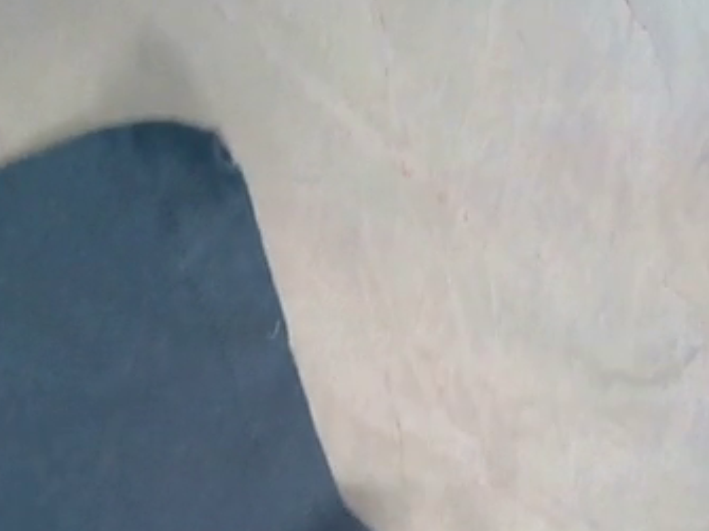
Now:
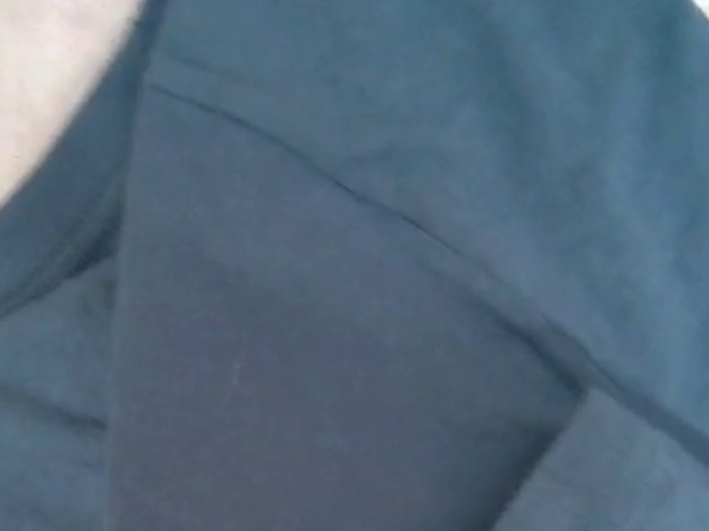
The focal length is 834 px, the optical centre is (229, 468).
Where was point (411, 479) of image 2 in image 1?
out of view
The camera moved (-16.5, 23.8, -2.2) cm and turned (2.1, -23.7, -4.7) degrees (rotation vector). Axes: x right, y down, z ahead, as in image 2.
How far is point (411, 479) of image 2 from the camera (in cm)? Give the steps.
Match in image 1: out of view, so can't triangulate
Estimated depth ≈ 21.4 cm
